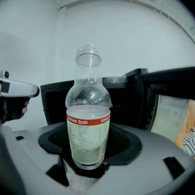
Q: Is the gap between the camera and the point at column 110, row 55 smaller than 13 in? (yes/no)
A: no
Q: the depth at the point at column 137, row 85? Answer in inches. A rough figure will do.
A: Maybe 5 in.
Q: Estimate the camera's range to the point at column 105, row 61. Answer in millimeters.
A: Roughly 451 mm from the viewpoint.
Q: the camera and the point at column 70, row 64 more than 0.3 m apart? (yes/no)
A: yes
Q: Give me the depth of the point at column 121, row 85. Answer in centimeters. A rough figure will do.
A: Roughly 16 cm.
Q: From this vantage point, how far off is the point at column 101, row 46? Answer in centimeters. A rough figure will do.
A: The camera is 42 cm from the point at column 101, row 46.
